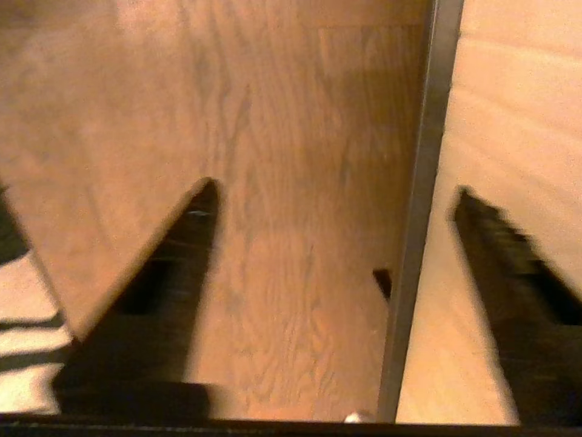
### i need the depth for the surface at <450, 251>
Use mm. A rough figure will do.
The surface at <450, 251> sits about 333 mm away.

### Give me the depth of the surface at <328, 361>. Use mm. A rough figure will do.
I'd estimate 643 mm.

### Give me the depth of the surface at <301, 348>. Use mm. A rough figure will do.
619 mm, roughly.

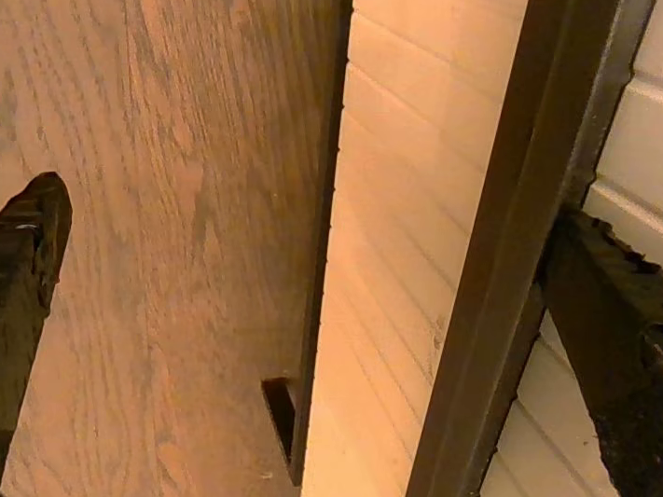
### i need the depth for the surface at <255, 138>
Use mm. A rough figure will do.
The surface at <255, 138> sits about 382 mm away.

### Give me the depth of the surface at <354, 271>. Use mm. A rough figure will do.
I'd estimate 278 mm.

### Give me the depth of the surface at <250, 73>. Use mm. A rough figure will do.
357 mm, roughly.

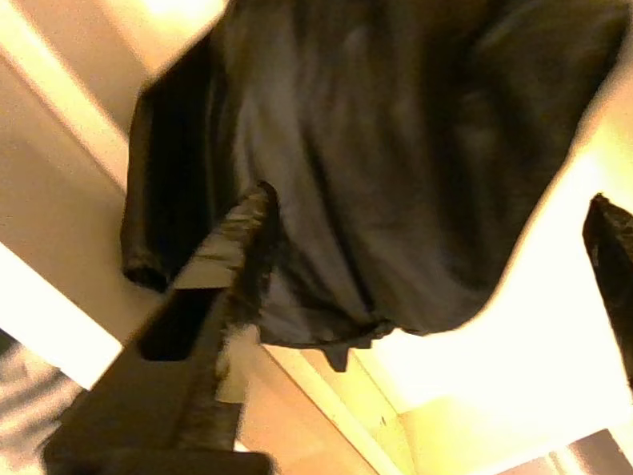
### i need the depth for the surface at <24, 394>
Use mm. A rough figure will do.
The surface at <24, 394> sits about 702 mm away.

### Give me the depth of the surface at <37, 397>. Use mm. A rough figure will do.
I'd estimate 707 mm.

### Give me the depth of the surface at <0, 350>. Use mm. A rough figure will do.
655 mm, roughly.

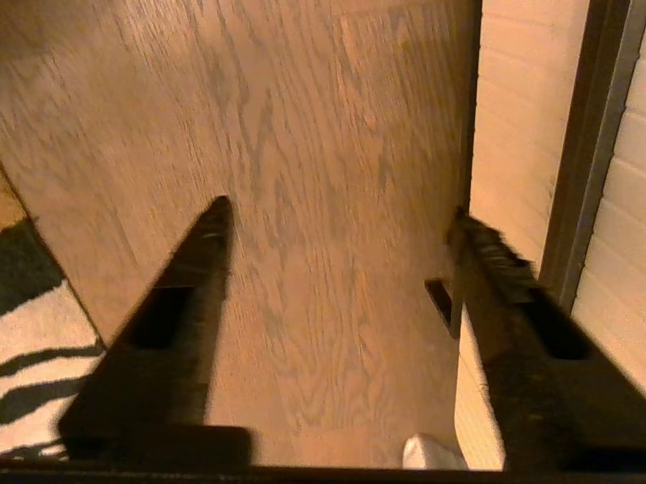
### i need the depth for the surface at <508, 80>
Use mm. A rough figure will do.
The surface at <508, 80> sits about 286 mm away.

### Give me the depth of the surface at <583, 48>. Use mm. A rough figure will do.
I'd estimate 191 mm.

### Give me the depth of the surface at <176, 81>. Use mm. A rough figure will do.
399 mm, roughly.

